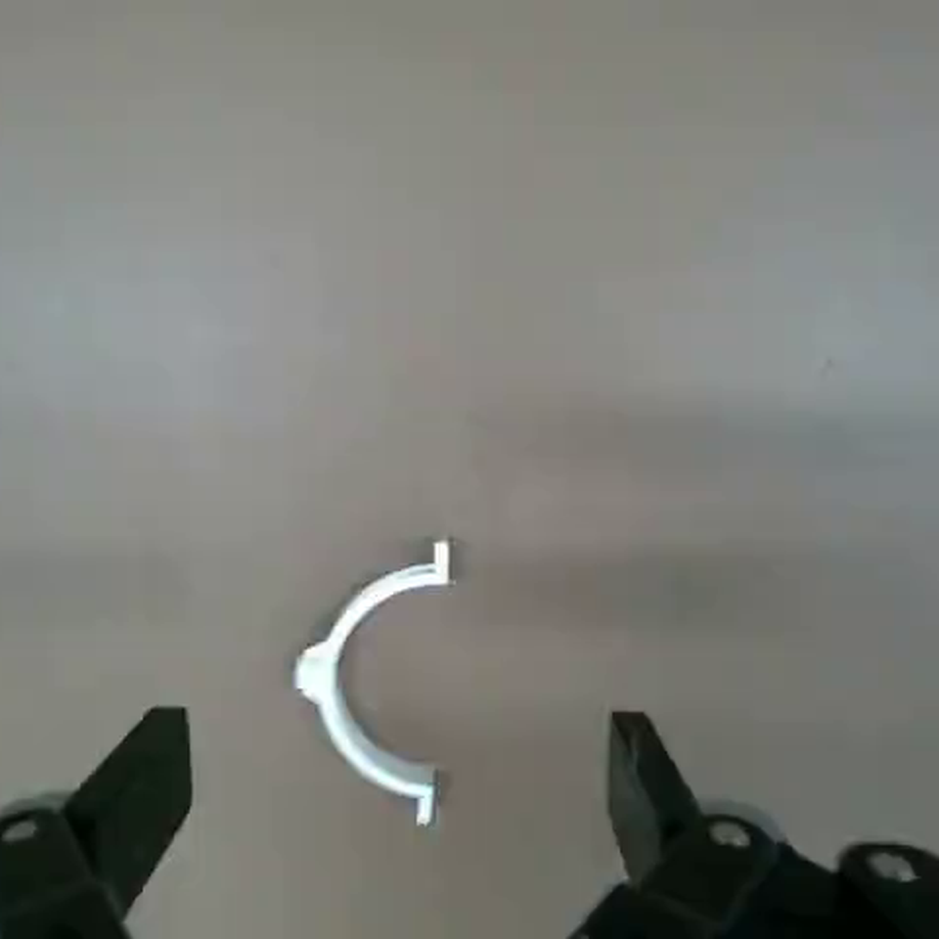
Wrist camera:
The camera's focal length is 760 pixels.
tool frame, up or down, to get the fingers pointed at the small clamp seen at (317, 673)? down
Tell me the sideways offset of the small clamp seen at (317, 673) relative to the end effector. left 6.1 centimetres
